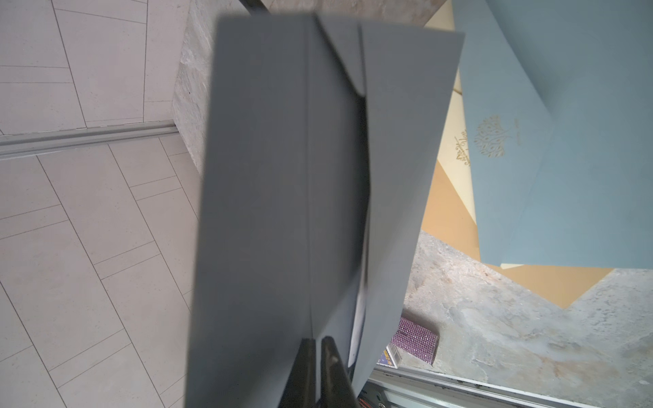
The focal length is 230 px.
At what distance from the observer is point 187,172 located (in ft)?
2.337

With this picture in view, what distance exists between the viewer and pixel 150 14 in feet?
1.364

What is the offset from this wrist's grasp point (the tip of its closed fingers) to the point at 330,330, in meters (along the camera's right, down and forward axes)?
(0.006, -0.001, 0.010)

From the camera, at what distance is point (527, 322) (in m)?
0.235

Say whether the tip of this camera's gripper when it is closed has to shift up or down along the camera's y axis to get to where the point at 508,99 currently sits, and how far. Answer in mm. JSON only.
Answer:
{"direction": "up", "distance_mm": 139}

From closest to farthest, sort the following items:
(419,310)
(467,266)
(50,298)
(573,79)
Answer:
(573,79) → (467,266) → (419,310) → (50,298)

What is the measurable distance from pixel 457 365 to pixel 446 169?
252mm

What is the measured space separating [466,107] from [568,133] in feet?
0.234

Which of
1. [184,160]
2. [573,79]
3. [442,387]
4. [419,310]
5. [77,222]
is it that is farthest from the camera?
[184,160]

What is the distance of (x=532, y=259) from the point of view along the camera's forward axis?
0.683 ft

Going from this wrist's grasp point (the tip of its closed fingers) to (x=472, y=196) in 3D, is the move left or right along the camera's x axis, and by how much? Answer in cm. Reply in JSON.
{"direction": "right", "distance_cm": 15.6}

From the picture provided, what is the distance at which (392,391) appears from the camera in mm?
411

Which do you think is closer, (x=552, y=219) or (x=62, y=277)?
(x=552, y=219)

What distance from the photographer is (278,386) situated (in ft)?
0.298

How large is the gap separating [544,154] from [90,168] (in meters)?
0.858

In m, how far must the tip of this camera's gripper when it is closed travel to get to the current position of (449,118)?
0.224

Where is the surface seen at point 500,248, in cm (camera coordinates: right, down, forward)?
(17.9, 3.0, 22.2)

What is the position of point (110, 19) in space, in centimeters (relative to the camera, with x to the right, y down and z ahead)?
(-35.3, -31.5, 39.3)

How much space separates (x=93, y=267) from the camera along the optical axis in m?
0.547

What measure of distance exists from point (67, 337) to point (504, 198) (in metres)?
0.816

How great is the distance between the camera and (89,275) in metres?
0.540

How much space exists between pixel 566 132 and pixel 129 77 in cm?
72.4

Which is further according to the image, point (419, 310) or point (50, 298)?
point (50, 298)

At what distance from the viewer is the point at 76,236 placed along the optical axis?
54.2cm

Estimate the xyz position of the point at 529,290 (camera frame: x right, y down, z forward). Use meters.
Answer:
(0.210, 0.068, 0.224)

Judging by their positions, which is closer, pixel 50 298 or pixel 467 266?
pixel 467 266

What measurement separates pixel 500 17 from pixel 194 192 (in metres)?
0.749
